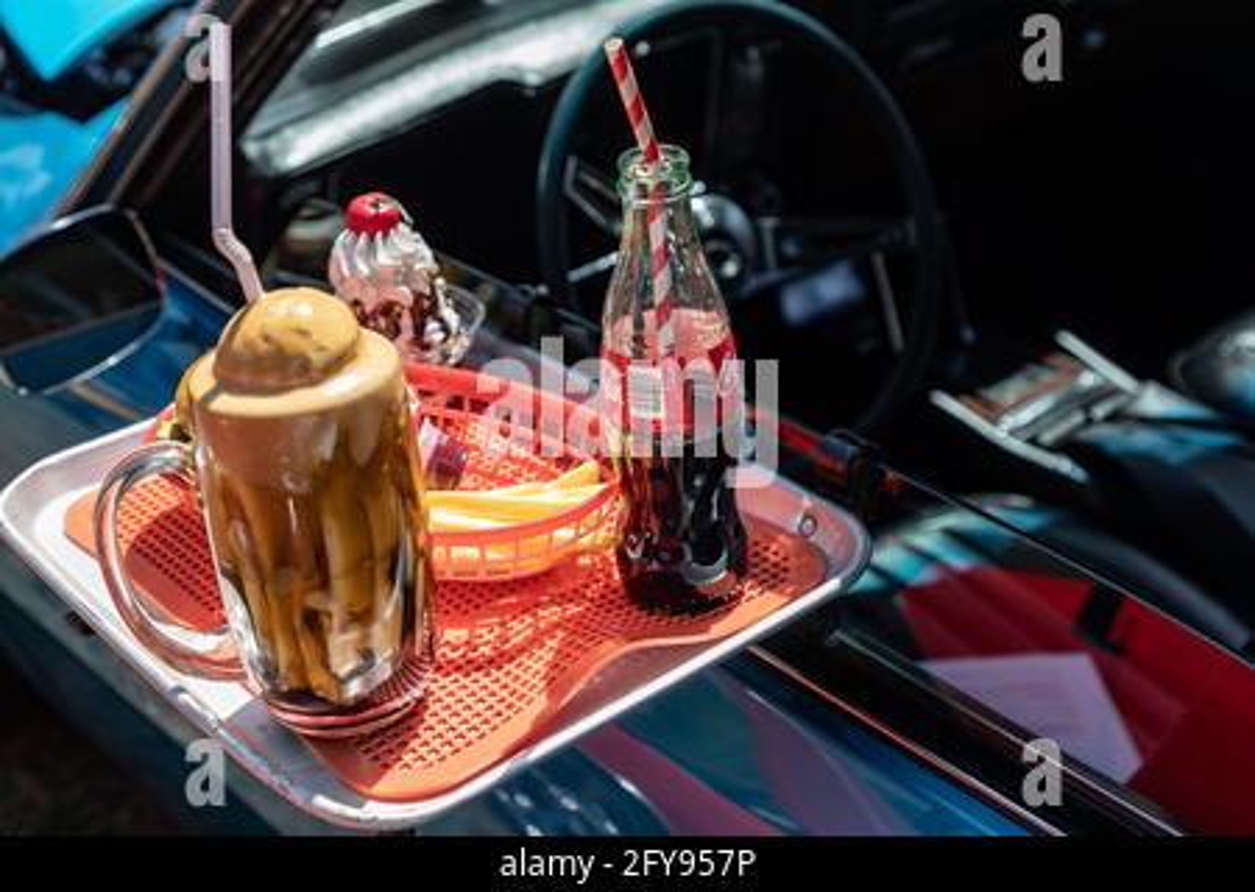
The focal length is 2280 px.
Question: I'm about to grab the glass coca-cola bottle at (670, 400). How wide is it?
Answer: roughly 5.8 cm

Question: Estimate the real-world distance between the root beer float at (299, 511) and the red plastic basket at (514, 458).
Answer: Just about 21.4 cm.

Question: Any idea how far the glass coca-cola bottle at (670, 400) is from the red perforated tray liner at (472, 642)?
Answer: ~12.8 cm

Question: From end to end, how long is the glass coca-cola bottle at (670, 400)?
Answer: My estimate is 19.3 cm.

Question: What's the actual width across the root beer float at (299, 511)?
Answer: Close to 12.1 cm.

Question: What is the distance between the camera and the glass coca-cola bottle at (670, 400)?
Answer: The depth is 93.2 cm.

